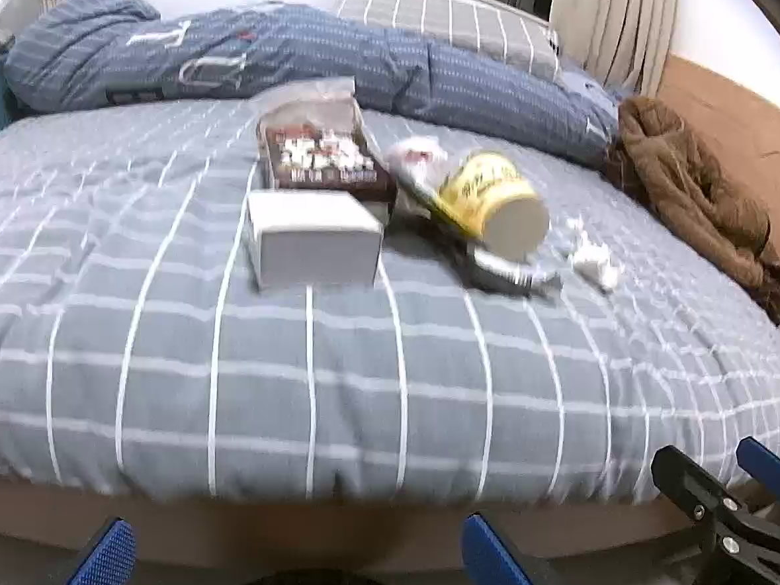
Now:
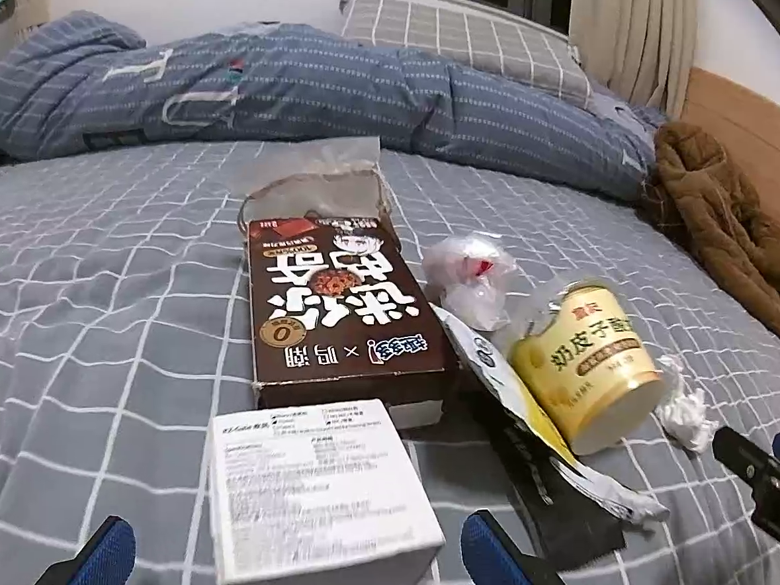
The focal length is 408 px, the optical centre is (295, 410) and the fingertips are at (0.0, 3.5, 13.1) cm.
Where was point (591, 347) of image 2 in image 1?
[486, 181]
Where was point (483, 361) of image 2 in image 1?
[417, 192]
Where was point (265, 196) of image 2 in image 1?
[276, 115]
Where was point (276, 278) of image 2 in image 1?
[284, 148]
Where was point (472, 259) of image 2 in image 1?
[415, 152]
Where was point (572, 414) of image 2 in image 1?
[476, 220]
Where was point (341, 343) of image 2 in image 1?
[324, 173]
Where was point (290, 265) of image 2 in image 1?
[293, 144]
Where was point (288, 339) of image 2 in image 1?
[293, 171]
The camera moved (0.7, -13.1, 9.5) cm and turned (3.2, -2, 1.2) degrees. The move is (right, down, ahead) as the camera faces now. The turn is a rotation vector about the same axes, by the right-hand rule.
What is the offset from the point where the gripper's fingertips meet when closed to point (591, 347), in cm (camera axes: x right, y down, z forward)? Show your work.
Match in image 1: (486, 181)
Lens distortion: too large to triangulate
Depth ≈ 15.4 cm
Right of the camera ≈ 14.0 cm
Down from the camera ≈ -3.0 cm
From the fingertips = (right, down, depth) - fingertips = (14.0, -3.0, 15.4) - (0.0, 3.5, 13.1) = (14.0, -6.5, 2.3) cm
Is that point where the fingertips would close? no
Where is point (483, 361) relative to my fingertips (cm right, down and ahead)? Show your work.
Match in image 1: (417, 192)
Lens distortion: too large to triangulate
Depth ≈ 15.2 cm
Right of the camera ≈ 7.6 cm
Down from the camera ≈ -2.0 cm
From the fingertips = (right, down, depth) - fingertips = (7.6, -2.0, 15.2) - (0.0, 3.5, 13.1) = (7.6, -5.5, 2.1) cm
Is that point where the fingertips would close? no
